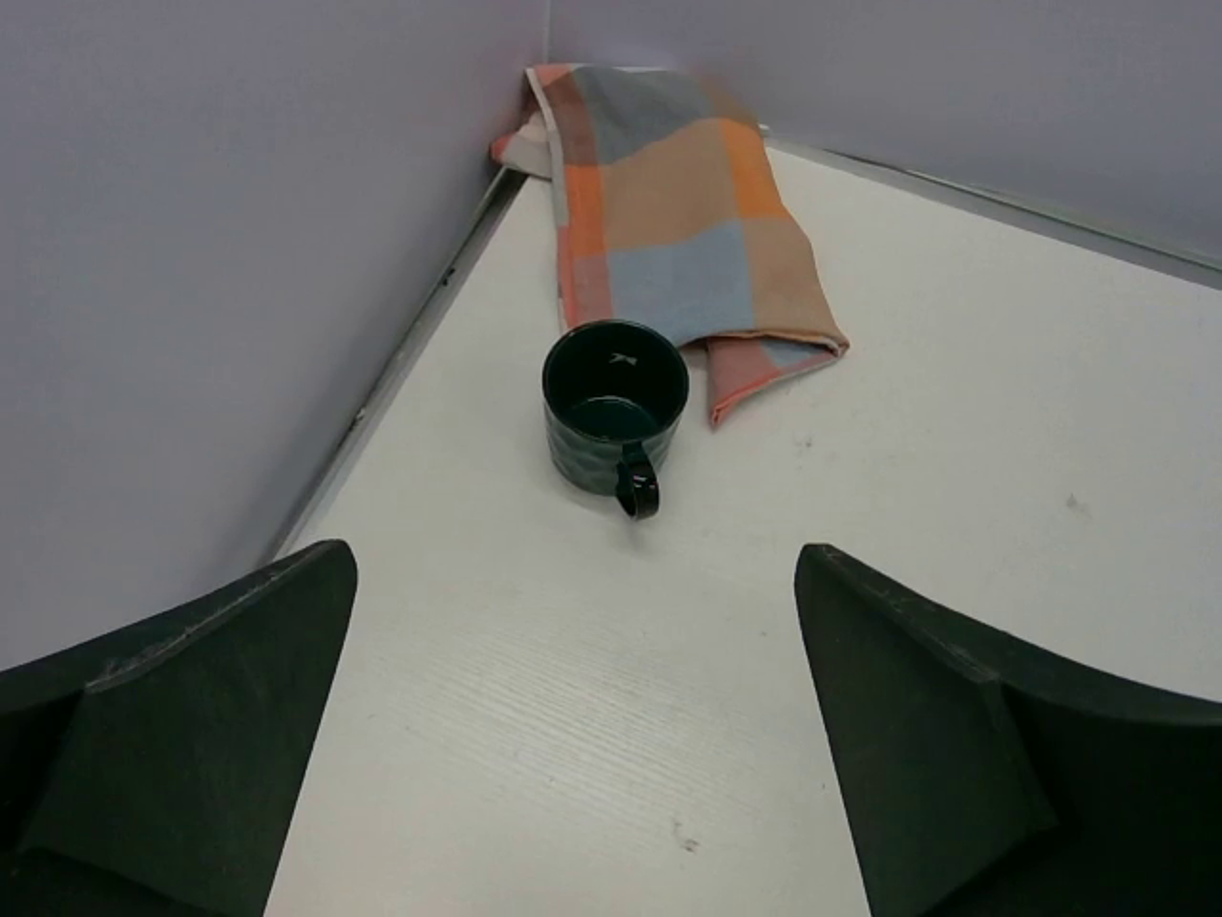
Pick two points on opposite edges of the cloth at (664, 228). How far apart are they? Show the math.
Real span: about 18.3 cm
Edges: (559, 274), (772, 181)
Apparent span = sqrt((772 - 559)^2 + (274 - 181)^2) = 232 px
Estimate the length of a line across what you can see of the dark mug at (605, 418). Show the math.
Real span: about 11.0 cm
Edges: (587, 489), (631, 323)
Apparent span = sqrt((631 - 587)^2 + (489 - 323)^2) = 172 px
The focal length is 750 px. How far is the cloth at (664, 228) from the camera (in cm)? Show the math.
Distance = focal length * real span / apparent span = 750 * 18.3 / 232 = 59.2 cm
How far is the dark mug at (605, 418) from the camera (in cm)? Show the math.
Distance = focal length * real span / apparent span = 750 * 11.0 / 172 = 48.0 cm
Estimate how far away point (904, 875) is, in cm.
9.7
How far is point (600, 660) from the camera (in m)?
0.454
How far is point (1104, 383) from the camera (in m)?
0.559
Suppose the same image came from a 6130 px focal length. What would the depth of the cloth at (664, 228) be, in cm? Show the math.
Distance = focal length * real span / apparent span = 6130 * 18.3 / 232 = 483.5 cm
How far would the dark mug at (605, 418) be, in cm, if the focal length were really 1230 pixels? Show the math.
Distance = focal length * real span / apparent span = 1230 * 11.0 / 172 = 78.7 cm
